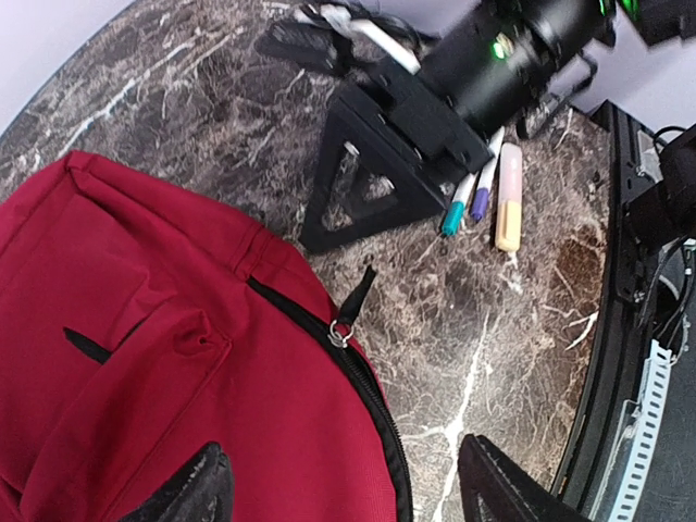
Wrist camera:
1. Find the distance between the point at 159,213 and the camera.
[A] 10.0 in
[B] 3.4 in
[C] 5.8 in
[A]
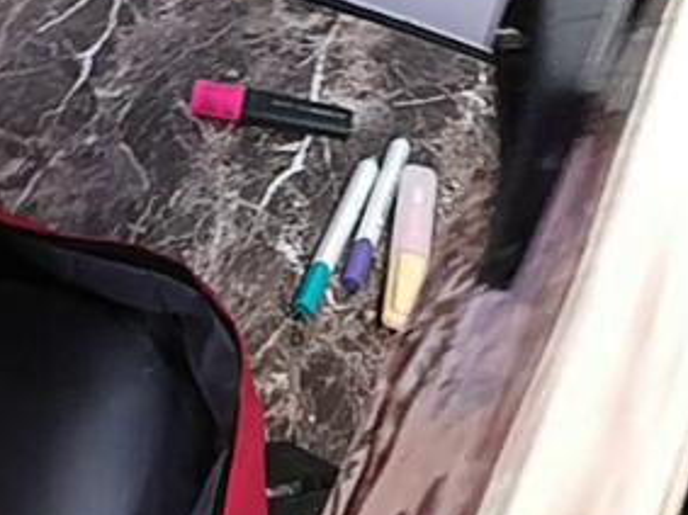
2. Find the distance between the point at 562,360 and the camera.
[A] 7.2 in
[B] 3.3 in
[B]
